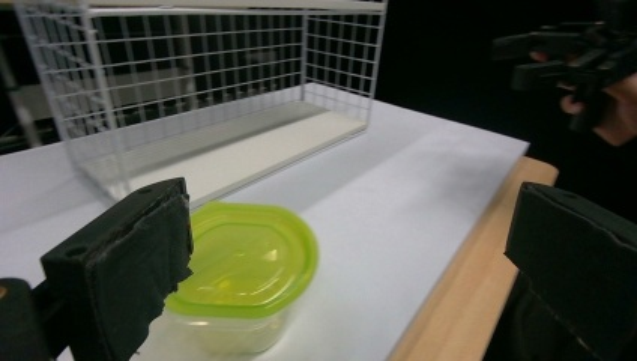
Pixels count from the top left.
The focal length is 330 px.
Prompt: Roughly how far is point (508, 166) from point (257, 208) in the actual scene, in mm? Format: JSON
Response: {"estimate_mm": 416}

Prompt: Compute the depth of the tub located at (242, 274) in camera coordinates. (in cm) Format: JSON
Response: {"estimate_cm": 19.6}

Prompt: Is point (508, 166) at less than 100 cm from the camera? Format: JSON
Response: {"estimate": true}

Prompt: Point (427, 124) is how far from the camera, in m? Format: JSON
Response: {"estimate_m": 0.627}

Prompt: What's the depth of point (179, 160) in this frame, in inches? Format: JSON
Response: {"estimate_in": 15.8}

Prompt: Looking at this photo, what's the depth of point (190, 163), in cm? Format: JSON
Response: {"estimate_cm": 39.8}

